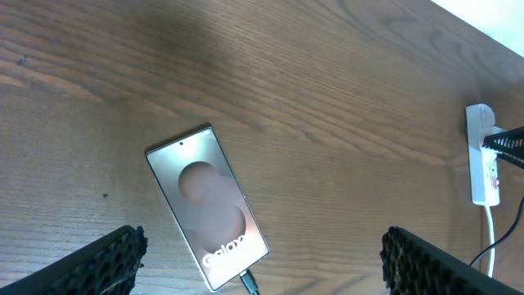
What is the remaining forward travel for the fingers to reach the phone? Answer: approx. 16.1 centimeters
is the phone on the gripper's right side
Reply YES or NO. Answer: NO
